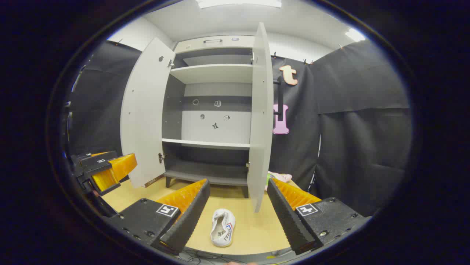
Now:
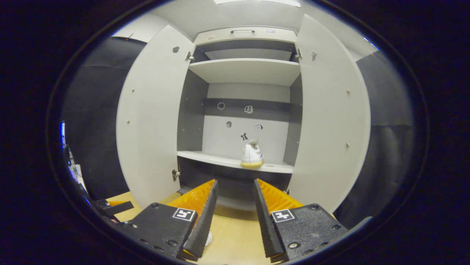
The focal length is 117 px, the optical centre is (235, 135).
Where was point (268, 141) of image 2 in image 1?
[234, 128]
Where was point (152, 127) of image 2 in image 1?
[144, 115]
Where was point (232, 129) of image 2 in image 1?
[205, 120]
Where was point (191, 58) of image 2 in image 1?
[172, 65]
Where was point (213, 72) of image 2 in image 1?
[189, 75]
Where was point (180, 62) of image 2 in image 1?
[164, 68]
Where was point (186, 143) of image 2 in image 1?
[168, 133]
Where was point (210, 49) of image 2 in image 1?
[187, 56]
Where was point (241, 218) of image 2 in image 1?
[215, 194]
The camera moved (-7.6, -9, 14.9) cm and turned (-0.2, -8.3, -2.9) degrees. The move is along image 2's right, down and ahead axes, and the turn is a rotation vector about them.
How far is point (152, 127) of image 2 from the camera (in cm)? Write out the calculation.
In image 1: (144, 115)
Lens distortion: too large to triangulate
Estimated depth ≈ 28.8 cm
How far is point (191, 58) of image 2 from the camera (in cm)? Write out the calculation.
In image 1: (172, 65)
Lens distortion: too large to triangulate
Estimated depth ≈ 38.4 cm
